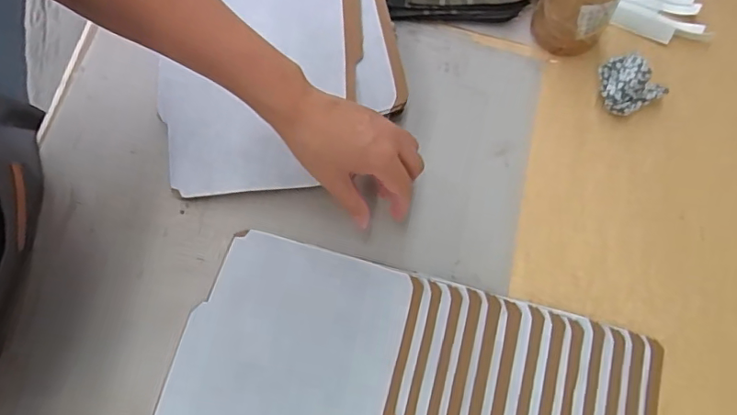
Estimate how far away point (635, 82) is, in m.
0.451
